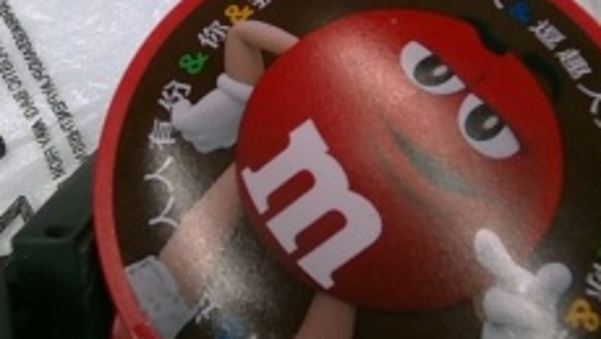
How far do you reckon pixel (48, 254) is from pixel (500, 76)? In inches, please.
Around 2.4 inches.
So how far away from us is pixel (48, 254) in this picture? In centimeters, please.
Roughly 7.5 centimeters.
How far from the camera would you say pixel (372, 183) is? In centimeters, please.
Looks like 5.6 centimeters.
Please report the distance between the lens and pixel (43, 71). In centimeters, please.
I'd say 14.6 centimeters.
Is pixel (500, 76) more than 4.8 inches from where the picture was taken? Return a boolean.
false
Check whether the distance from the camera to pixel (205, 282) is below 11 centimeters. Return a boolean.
true
